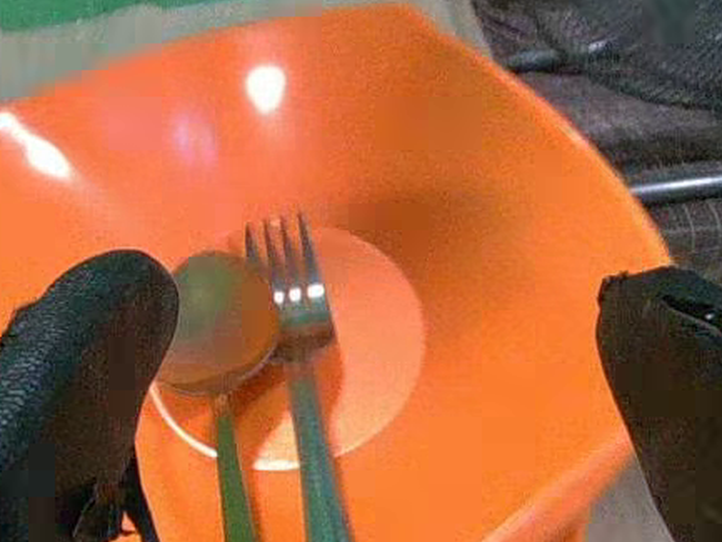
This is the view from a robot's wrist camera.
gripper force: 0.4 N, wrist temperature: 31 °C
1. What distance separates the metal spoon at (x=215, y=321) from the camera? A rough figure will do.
20 centimetres, roughly.
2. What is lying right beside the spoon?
A fork is lying right next to the spoon.
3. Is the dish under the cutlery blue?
No, it's orange.
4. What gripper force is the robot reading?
The gripper force reads 0.4 N.
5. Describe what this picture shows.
A spoon and a fork lie side by side in a shiny orange dish, with two dark gripper fingers at the edges of the view.
